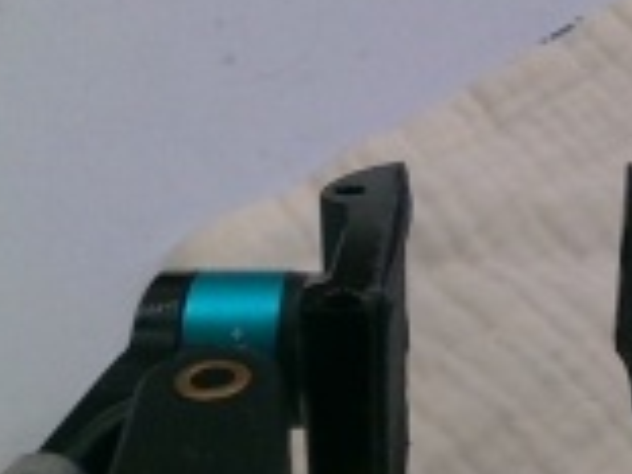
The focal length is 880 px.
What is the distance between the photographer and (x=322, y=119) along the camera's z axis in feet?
0.675

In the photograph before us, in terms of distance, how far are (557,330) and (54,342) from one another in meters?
0.098

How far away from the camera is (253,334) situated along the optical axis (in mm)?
86

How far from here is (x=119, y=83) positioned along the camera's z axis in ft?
0.680

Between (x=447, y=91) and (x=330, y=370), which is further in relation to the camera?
(x=447, y=91)

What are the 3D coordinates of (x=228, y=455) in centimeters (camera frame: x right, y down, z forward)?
(-0.6, 1.6, 6.6)

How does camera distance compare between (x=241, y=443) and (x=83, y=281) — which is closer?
(x=241, y=443)

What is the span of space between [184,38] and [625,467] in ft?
0.460

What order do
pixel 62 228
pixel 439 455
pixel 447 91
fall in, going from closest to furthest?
pixel 439 455 < pixel 62 228 < pixel 447 91

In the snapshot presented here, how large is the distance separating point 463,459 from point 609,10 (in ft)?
0.461

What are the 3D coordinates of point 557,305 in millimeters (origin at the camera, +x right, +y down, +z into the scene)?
(51, 15, 182)

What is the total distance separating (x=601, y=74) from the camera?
8.76 inches

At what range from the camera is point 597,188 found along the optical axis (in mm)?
201

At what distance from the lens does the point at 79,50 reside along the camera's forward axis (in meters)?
0.212

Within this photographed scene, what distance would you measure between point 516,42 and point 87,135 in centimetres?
11.0

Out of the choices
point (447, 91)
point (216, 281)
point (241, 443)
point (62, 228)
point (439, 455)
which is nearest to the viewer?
point (241, 443)

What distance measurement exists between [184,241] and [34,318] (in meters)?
0.032

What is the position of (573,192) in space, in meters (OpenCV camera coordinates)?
(0.060, -0.010, 0.200)

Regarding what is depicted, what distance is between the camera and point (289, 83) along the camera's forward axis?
8.33 inches

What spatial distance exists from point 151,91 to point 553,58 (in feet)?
0.333

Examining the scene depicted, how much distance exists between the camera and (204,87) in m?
0.209

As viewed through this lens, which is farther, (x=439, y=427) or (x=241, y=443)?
(x=439, y=427)

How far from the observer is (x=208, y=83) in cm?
21.0
